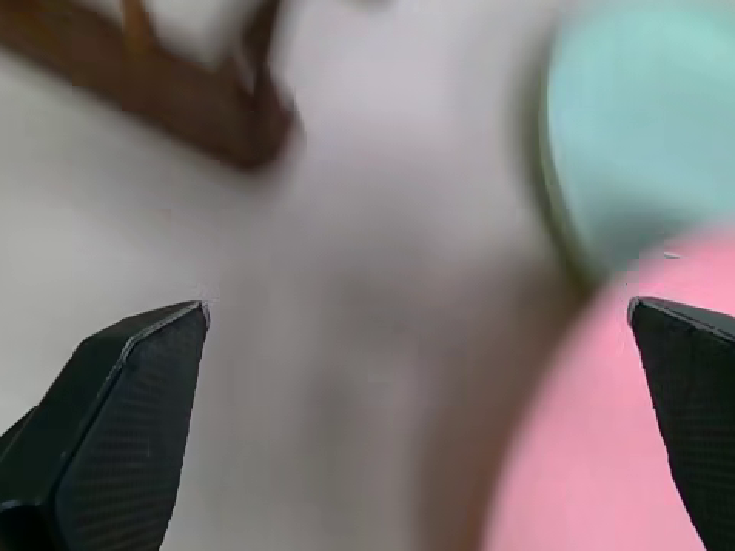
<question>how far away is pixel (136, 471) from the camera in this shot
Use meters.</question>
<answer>0.071</answer>
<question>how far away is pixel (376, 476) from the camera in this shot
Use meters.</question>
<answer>0.162</answer>
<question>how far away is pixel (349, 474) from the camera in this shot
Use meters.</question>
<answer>0.160</answer>
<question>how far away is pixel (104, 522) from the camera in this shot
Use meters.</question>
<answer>0.063</answer>
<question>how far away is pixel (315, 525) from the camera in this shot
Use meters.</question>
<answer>0.152</answer>
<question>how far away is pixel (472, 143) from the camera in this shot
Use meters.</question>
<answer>0.221</answer>
